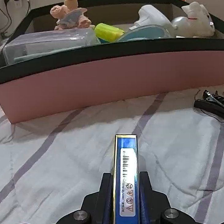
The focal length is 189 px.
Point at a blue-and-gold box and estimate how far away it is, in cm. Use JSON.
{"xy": [126, 189], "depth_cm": 10.5}
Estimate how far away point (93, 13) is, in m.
0.299
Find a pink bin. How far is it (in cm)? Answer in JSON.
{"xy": [128, 82], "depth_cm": 16.6}
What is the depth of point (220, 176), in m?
0.125
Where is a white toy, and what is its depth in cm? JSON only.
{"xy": [195, 18], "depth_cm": 20.6}
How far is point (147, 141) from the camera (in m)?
0.146
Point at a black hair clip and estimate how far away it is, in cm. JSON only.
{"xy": [216, 106], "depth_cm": 16.1}
